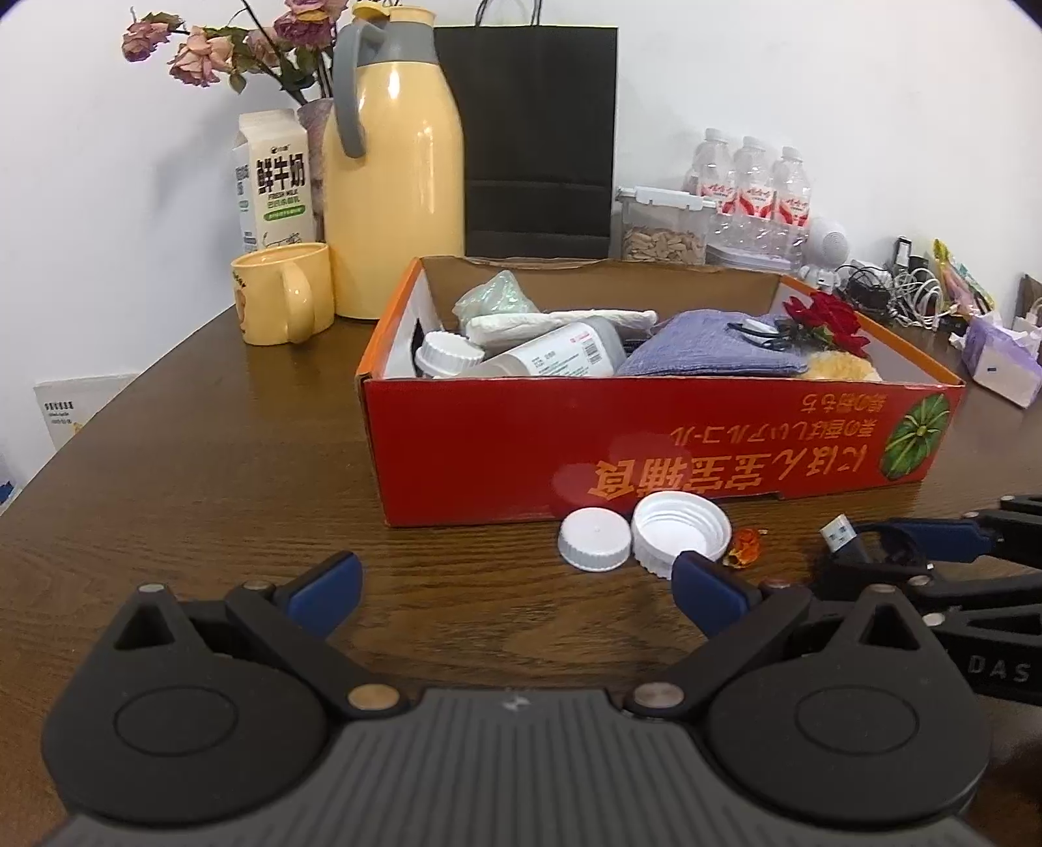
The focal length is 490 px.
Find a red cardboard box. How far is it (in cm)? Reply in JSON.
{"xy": [652, 450], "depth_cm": 19.2}
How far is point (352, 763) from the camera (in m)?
0.045
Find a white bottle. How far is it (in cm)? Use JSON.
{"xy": [553, 354], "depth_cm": 22.3}
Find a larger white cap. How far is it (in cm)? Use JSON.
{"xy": [680, 534], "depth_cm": 18.4}
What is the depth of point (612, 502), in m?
0.206
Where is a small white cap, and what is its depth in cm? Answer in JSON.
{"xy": [594, 539], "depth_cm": 18.9}
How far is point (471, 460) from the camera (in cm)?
18.7
